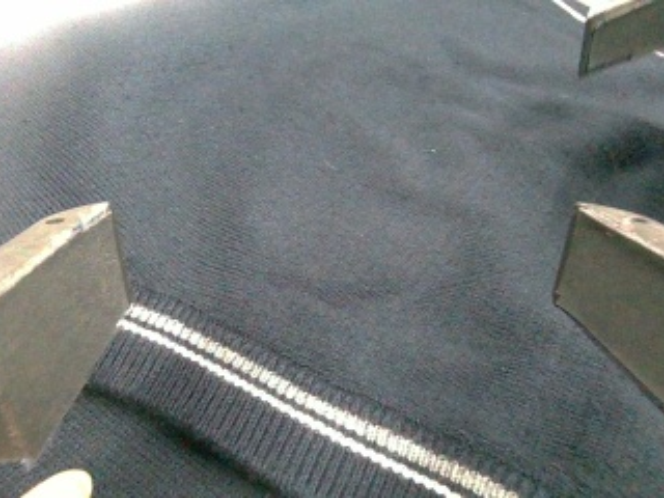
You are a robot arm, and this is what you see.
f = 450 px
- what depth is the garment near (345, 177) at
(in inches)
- about 7.2 in
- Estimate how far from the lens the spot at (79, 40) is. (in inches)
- about 8.5 in
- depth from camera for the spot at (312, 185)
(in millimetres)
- about 176 mm
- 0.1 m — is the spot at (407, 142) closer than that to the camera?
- nope
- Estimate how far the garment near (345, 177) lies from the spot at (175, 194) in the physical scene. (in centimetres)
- about 6.7 cm
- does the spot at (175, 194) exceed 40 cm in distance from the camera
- nope
